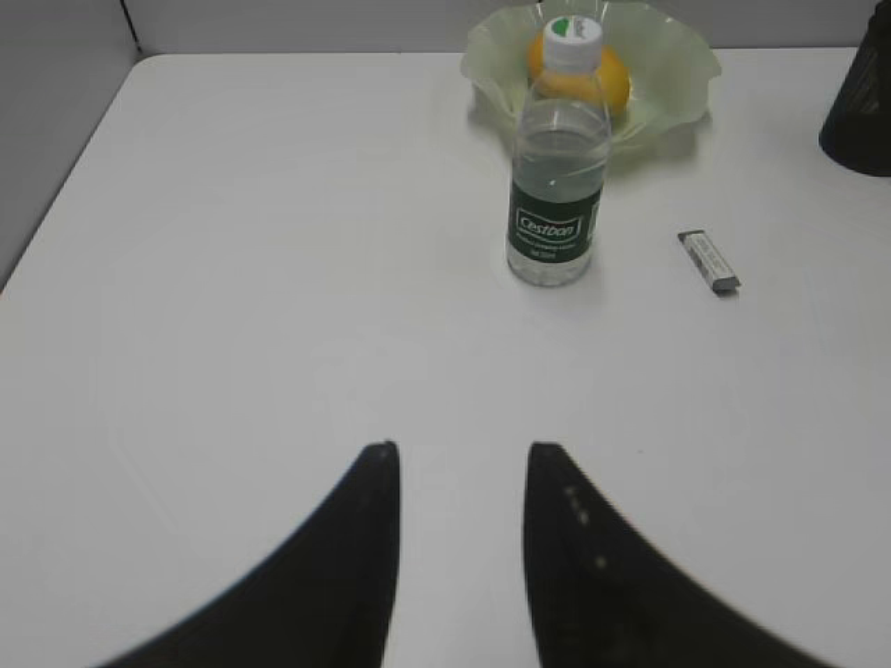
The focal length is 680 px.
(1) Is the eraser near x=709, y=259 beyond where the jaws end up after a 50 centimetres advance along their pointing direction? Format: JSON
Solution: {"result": false}
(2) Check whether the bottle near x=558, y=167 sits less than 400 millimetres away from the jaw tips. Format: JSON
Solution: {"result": true}
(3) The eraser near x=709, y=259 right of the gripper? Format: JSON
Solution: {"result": true}
